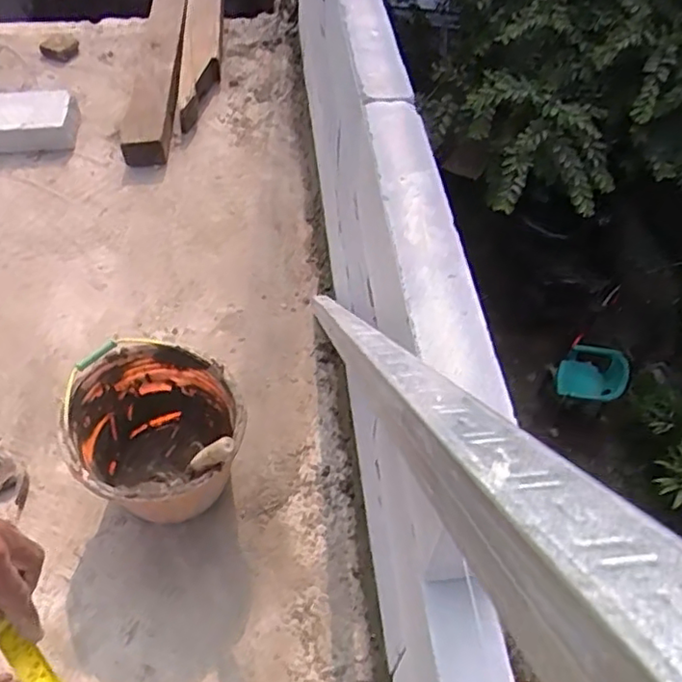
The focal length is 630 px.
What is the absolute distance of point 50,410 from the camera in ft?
4.093

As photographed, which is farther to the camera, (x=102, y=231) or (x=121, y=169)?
(x=121, y=169)

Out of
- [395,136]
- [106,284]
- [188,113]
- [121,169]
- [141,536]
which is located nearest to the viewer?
[395,136]

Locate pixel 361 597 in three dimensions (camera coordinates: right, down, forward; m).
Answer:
(0.035, 0.436, 1.069)

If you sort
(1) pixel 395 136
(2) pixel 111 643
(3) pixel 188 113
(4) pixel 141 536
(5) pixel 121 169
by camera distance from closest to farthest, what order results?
1. (1) pixel 395 136
2. (2) pixel 111 643
3. (4) pixel 141 536
4. (5) pixel 121 169
5. (3) pixel 188 113

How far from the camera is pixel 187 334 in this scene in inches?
55.51

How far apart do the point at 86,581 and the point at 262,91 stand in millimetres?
1565

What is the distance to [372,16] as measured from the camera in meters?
1.077

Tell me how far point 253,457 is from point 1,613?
71.9cm

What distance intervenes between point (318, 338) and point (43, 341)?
595 mm

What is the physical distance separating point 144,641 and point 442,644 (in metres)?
0.600

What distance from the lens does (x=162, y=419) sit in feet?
4.035

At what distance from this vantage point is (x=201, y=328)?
1412 millimetres

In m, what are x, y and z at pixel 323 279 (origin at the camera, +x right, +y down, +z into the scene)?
(-0.042, -0.146, 1.499)

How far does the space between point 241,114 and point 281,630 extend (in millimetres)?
1496

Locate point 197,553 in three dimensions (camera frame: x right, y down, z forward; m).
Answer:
(-0.250, 0.371, 1.099)

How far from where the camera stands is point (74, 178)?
1.725 metres

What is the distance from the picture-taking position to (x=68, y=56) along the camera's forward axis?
2.155m

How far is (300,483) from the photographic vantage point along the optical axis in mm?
1189

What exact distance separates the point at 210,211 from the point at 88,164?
0.403 metres

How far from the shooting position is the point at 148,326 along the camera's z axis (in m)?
1.410
